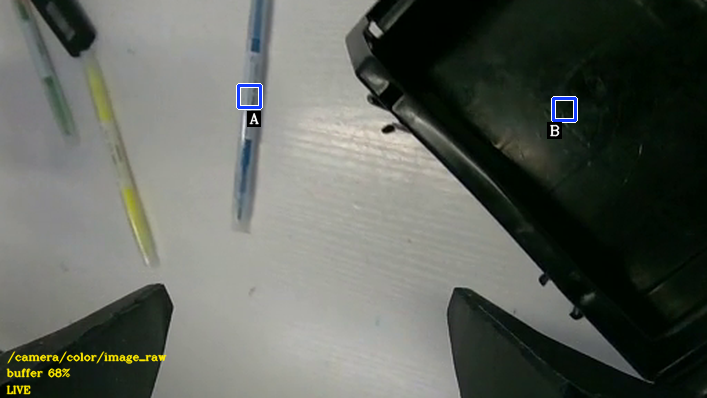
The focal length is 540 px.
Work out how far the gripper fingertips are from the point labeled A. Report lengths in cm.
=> 18.9 centimeters.
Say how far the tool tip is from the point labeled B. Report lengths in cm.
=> About 15.7 centimeters straight-line.
